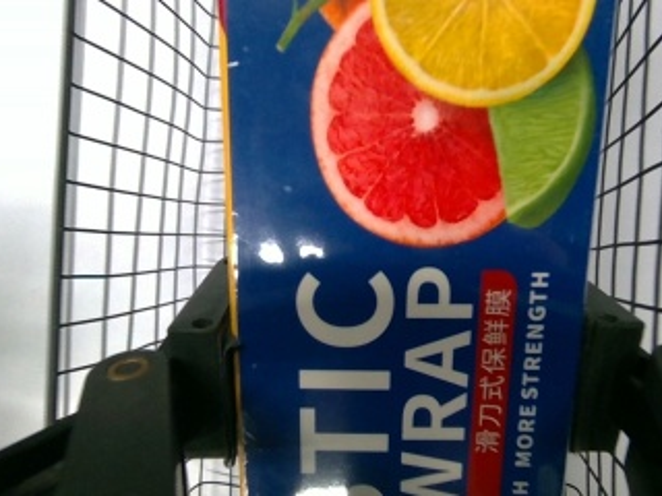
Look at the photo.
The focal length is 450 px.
the point at 73,358 depth (from camera) ... 21.9 cm.
distance camera to the point at 212,466 ... 19.2 cm.
farther from camera (the point at 377,25 vs the point at 147,56) ... The point at 147,56.
